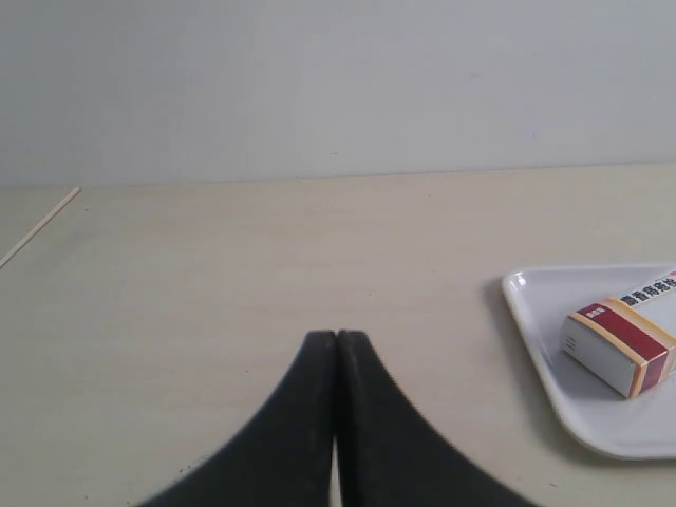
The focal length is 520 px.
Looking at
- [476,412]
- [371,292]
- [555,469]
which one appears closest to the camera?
[555,469]

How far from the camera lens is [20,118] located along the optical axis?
64.1 cm

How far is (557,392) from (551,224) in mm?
244

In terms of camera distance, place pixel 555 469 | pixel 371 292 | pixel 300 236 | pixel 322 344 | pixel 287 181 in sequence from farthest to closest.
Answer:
pixel 287 181 → pixel 300 236 → pixel 371 292 → pixel 555 469 → pixel 322 344

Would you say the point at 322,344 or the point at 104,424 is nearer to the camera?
the point at 322,344

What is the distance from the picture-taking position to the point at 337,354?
0.334ft

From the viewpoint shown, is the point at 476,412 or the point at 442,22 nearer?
the point at 476,412

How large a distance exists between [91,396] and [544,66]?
57.1 cm

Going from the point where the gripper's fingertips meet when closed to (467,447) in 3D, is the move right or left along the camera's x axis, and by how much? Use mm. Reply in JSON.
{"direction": "right", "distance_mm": 79}

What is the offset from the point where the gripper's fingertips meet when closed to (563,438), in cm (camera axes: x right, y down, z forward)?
(13.9, 9.7, 20.5)

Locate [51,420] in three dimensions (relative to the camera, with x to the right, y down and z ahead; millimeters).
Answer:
(-197, 132, 363)

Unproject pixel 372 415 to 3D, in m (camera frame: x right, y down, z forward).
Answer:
(0.006, 0.029, 0.081)

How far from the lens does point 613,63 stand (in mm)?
609

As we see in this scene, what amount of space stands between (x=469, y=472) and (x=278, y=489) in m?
0.024

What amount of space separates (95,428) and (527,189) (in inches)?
20.11

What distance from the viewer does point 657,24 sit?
0.586 metres

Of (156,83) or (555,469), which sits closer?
(555,469)

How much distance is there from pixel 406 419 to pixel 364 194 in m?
0.566

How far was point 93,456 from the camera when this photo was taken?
0.335 meters

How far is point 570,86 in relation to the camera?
62.4 centimetres

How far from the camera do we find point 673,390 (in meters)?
0.350

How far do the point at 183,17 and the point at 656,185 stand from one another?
57.3 cm

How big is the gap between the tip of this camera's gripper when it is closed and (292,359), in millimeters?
290

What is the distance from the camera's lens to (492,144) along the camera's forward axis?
664mm

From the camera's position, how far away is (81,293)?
1.614 ft

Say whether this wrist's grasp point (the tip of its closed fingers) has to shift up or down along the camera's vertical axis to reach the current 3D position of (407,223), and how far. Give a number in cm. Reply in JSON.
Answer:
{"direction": "up", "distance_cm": 3.9}

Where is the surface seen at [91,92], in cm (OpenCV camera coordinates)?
(-29.0, -16.3, 62.3)
